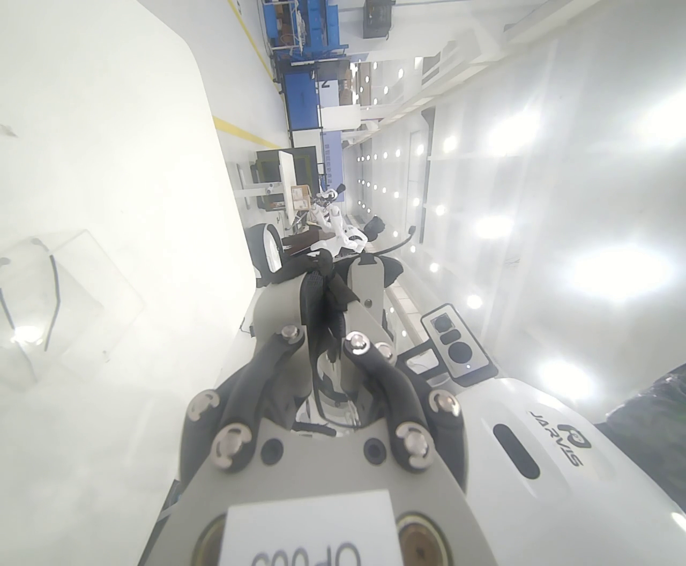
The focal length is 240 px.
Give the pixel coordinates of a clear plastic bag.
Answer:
(80, 279)

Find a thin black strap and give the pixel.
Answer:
[320,394]

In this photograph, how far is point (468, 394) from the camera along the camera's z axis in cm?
43.4

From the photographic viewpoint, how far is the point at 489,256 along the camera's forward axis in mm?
4275

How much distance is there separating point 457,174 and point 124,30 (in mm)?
5584

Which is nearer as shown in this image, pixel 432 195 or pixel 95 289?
pixel 95 289

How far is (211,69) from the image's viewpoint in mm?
2351

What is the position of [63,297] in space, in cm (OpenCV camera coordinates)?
(-24.6, 1.5, 22.1)

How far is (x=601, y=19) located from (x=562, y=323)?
3.642 metres

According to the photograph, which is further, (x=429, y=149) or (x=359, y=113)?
(x=359, y=113)

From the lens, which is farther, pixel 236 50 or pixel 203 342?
pixel 236 50

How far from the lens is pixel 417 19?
4.101 meters

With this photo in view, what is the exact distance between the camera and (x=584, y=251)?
304.3 centimetres

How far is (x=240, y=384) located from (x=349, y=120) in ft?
23.981

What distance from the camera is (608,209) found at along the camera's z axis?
2.803 metres

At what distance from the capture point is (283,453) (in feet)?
0.200

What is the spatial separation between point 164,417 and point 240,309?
0.334 metres

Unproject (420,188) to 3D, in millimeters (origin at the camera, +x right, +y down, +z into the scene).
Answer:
(2233, -2260, 5863)

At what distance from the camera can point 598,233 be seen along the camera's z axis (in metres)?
2.899
